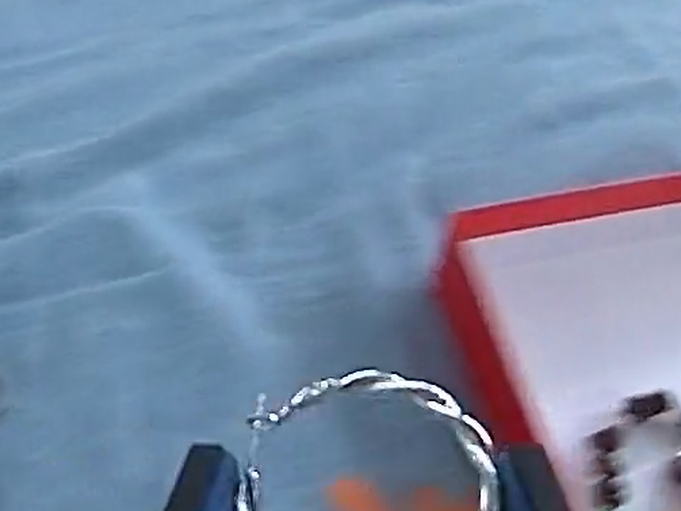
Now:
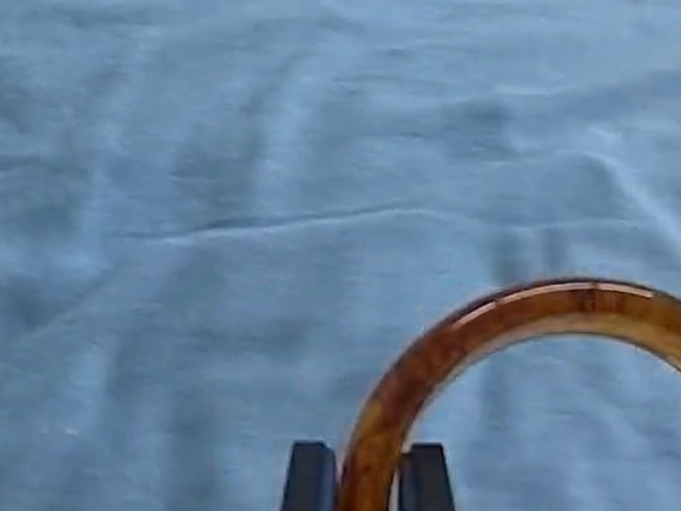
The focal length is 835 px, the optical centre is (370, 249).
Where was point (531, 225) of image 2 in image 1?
[33, 301]
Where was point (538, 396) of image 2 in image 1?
[26, 494]
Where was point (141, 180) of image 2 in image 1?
out of view
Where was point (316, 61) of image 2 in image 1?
out of view
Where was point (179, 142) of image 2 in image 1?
out of view
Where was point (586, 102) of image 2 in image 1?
[121, 147]
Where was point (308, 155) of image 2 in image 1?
out of view
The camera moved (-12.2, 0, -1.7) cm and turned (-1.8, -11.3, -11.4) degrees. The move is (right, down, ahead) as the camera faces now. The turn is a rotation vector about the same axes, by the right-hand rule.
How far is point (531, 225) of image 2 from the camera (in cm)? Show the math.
In image 1: (33, 301)
Lens distortion: too large to triangulate
Depth by eye ≈ 30.7 cm
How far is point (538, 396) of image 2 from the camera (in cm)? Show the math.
In image 1: (26, 494)
Lens distortion: too large to triangulate
Depth by eye ≈ 26.3 cm
